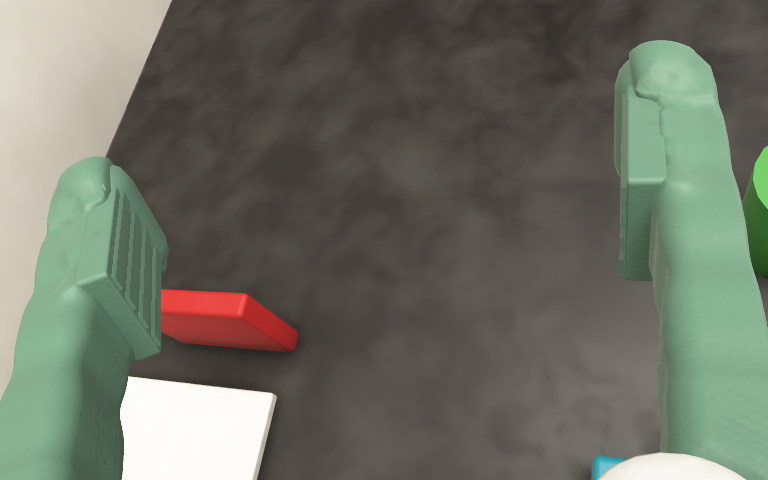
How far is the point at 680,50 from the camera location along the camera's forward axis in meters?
0.110

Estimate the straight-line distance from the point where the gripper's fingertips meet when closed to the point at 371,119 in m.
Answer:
0.345

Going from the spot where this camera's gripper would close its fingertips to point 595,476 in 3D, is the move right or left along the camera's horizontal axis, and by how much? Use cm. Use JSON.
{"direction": "right", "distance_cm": 10.1}

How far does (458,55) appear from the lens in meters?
0.473

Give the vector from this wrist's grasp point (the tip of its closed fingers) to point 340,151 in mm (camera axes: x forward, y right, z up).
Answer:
(333, -30, 49)

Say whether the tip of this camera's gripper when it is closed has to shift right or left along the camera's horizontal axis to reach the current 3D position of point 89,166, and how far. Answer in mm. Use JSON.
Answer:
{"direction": "left", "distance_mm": 57}

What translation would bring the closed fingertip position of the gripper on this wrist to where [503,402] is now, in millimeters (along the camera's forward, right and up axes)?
(210, 70, -108)

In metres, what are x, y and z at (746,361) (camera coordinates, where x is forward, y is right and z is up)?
(0.067, 0.039, -0.013)

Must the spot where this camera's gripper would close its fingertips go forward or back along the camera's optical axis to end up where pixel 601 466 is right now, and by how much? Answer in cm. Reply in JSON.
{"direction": "forward", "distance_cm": 15.3}

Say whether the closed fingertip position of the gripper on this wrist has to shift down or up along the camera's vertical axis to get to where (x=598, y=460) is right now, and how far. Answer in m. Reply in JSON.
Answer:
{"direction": "down", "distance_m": 0.121}

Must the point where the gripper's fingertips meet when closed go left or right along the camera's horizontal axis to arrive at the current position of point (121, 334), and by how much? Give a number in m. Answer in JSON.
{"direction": "left", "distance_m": 0.045}

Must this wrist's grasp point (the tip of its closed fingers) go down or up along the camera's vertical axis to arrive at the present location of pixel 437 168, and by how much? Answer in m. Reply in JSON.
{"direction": "up", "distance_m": 0.032}

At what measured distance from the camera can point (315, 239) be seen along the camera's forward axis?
1.437 ft

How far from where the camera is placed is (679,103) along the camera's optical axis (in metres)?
0.106

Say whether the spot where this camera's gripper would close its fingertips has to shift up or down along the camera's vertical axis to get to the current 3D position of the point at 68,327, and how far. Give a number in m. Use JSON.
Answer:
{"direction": "down", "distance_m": 0.032}

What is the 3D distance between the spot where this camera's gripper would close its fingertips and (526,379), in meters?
0.247

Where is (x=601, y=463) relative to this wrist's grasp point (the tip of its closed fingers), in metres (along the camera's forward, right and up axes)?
(0.154, 0.104, -0.122)
